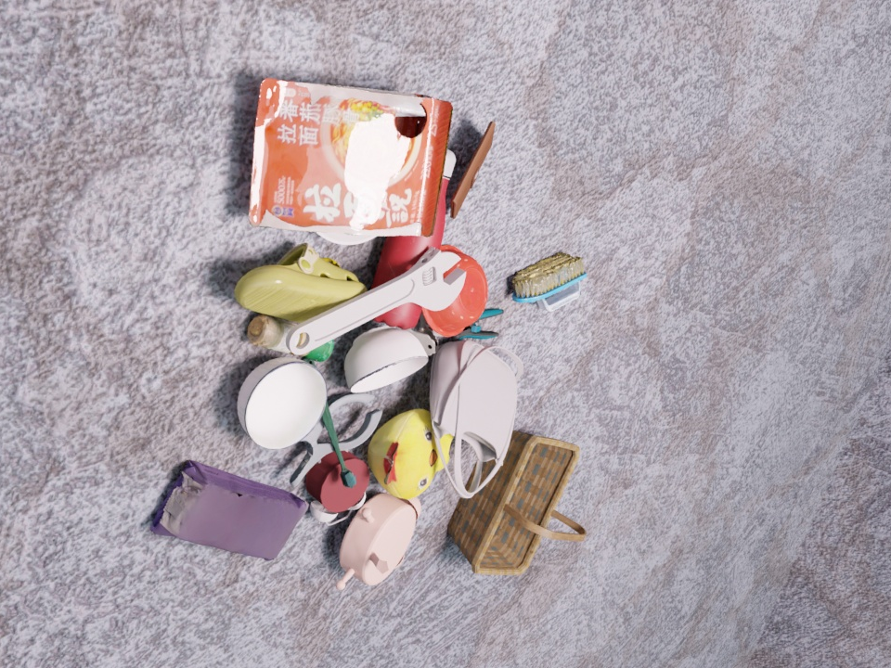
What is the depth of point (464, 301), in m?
1.173
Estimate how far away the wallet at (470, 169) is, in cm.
114.1
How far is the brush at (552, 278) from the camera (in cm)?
134.5
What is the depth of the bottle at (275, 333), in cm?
106.2
